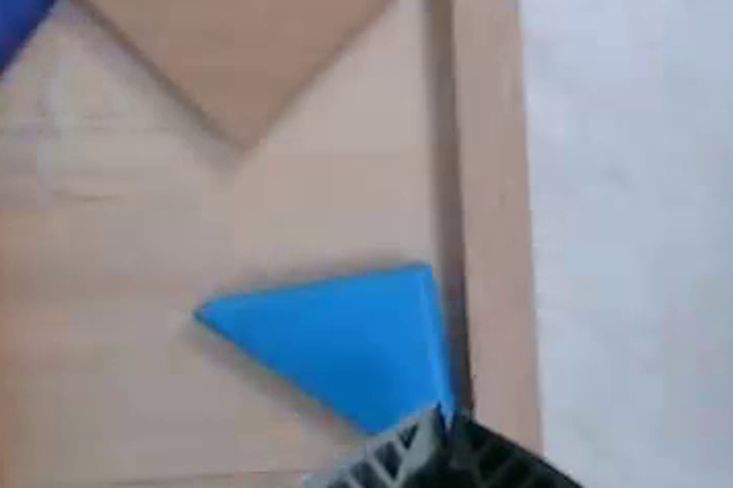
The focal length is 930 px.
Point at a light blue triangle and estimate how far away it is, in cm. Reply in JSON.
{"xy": [346, 344], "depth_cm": 13.4}
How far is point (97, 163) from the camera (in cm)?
13.1
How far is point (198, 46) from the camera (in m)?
0.126
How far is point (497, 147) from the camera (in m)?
0.131
